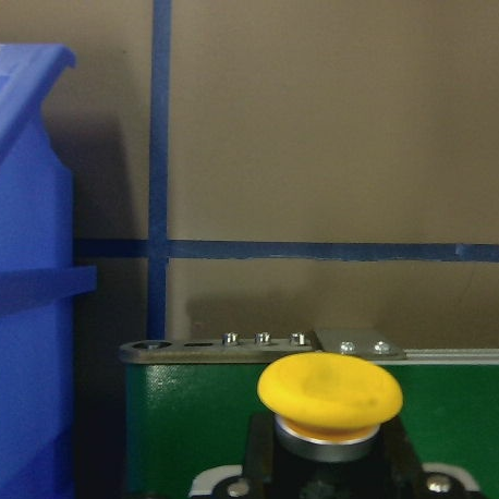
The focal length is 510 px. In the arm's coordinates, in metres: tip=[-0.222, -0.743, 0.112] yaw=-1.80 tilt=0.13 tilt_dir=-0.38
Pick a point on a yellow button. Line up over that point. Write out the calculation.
Yellow button: pixel (337, 394)
Going straight down, the gripper lands at: (322, 444)
Gap right in the image ≈ 0.003 m
Gap up in the image ≈ 0.020 m
Image right, in the arm's axes = (cos(yaw), sin(yaw)) = (cos(-1.80), sin(-1.80)) = (-0.227, -0.974)
Image up, in the arm's axes = (-sin(yaw), cos(yaw)) = (0.974, -0.227)
Move = gap right × image right + gap up × image up = 0.003 × (-0.227, -0.974) + 0.020 × (0.974, -0.227) = (0.019, -0.007) m
New position = tip + move = (-0.222, -0.743) + (0.019, -0.007) = (-0.203, -0.750) m
Length of the move = √(0.019² + (-0.007)²) = 0.02025 m
Lined up already (within 0.02 m)? 0.02025 ≥ 0.02, so no
